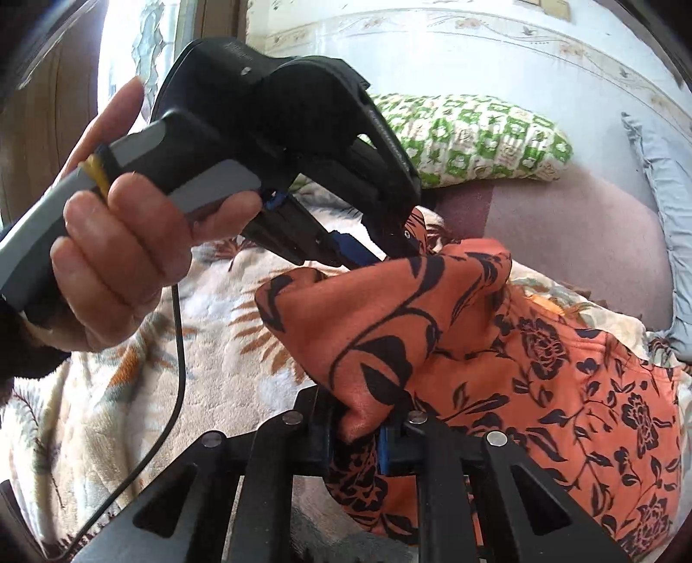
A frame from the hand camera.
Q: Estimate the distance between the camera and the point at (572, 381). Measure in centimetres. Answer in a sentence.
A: The point at (572, 381) appears at a camera distance of 16.3 centimeters.
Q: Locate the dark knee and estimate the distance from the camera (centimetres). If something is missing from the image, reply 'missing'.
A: missing
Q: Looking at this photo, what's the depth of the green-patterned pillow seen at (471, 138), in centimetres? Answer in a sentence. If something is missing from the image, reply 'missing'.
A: The green-patterned pillow seen at (471, 138) sits 30.9 centimeters from the camera.
